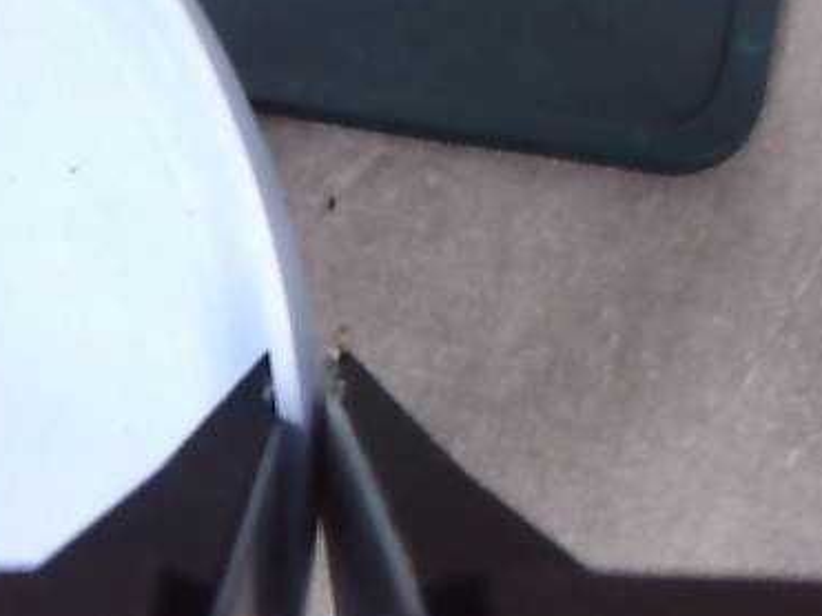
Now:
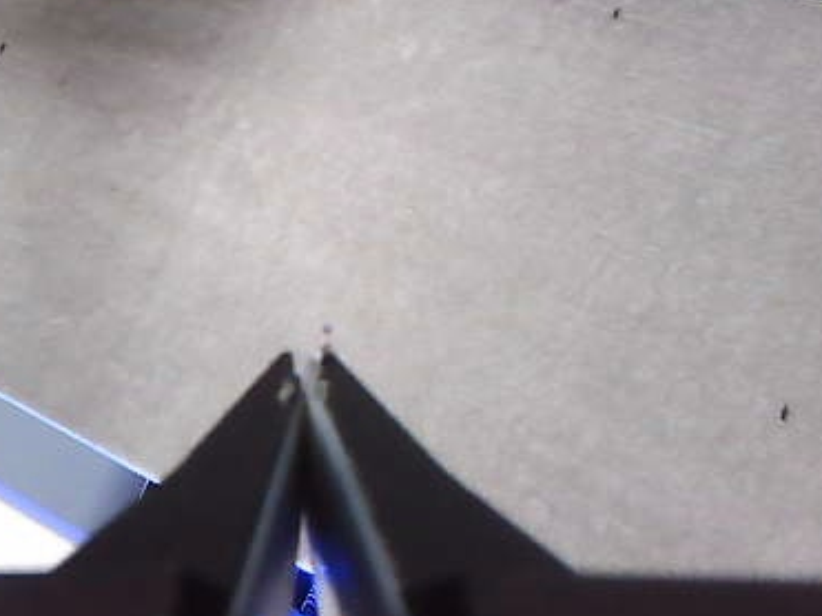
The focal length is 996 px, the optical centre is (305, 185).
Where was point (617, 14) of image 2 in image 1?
[332, 204]
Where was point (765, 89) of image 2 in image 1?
[517, 287]
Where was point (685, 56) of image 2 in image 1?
[417, 252]
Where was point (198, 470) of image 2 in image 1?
on the gripper
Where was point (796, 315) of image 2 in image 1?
hidden
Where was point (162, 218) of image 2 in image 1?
out of view
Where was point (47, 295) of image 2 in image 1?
out of view
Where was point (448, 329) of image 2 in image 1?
out of view
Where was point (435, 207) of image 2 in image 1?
hidden
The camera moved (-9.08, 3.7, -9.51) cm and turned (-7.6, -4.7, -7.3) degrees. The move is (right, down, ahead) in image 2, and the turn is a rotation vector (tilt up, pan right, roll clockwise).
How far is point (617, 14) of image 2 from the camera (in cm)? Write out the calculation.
Same point in image 1: (332, 204)
Lens distortion: small
Without the rotation = (332, 204) rotated by (7.6, 4.7, 7.3) degrees = (420, 80)
Disparity in x = 420 - 617 = -197 px
Pixels from centre = 420 - 305 = 115 px
Depth = (focal length × move right - pixels from centre × move ahead) / disparity = (996 × (-9.08) - 115 × (-9.51)) / (-197) = (-9043.68 - (-1093.65)) / (-197) = -7950.03 / (-197) = 40.4 cm
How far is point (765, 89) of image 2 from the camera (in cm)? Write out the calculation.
Same point in image 1: (517, 287)
Lens distortion: small
Without the rotation = (517, 287) rotated by (7.6, 4.7, 7.3) degrees = (596, 187)
Disparity in x = 596 - 765 = -169 px
Pixels from centre = 596 - 305 = 291 px
Depth = (focal length × move right - pixels from centre × move ahead) / disparity = (996 × (-9.08) - 291 × (-9.51)) / (-169) = (-9043.68 - (-2767.41)) / (-169) = -6276.27 / (-169) = 37.1 cm
